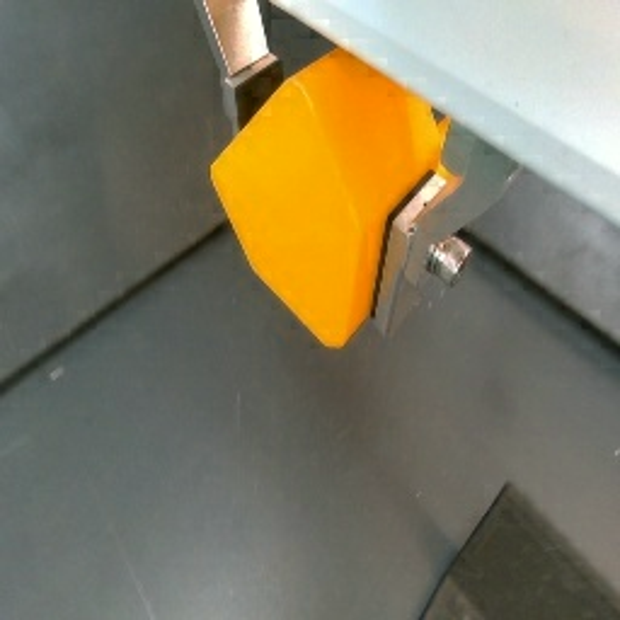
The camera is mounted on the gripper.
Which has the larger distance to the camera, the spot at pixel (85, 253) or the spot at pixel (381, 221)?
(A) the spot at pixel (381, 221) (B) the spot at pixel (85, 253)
(B)

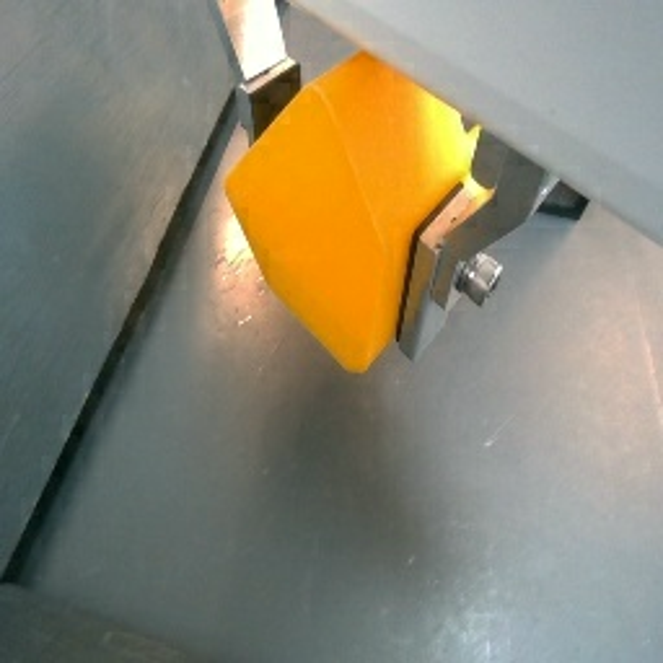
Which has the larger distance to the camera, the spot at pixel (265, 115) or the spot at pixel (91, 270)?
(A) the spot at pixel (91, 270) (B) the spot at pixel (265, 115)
(A)

